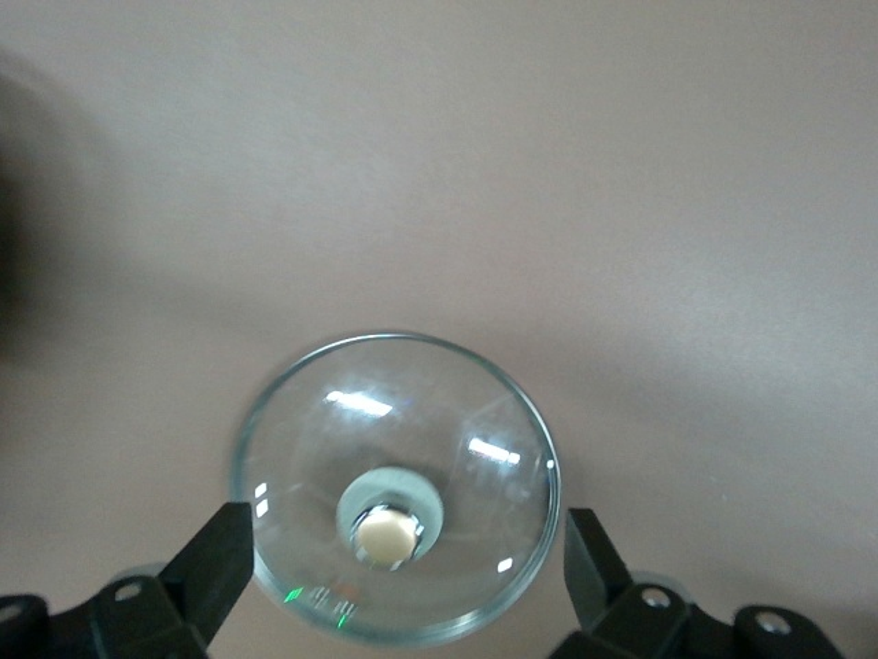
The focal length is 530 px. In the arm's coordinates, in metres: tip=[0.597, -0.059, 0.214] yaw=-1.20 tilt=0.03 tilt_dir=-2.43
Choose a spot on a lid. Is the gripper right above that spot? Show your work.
Lid: pixel (439, 412)
Where the gripper would land: (426, 387)
Offset right in the picture: about 0.010 m
Offset up in the picture: about -0.019 m
Picture right, in the arm's axes = (cos(yaw), sin(yaw)) = (cos(-1.20), sin(-1.20)) = (0.362, -0.932)
Picture up, in the arm's axes = (-sin(yaw), cos(yaw)) = (0.932, 0.362)
Move = offset right * picture right + offset up * picture up = 0.010 * (0.362, -0.932) + (-0.019) * (0.932, 0.362) = (-0.014, -0.016) m
Goal = tip + move = (0.597, -0.059) + (-0.014, -0.016) = (0.583, -0.075) m
Distance to move = sqrt((-0.014)^2 + (-0.016)^2) = 0.021 m
Lined up (within 0.02 m)? 0.021 >= 0.02, so no
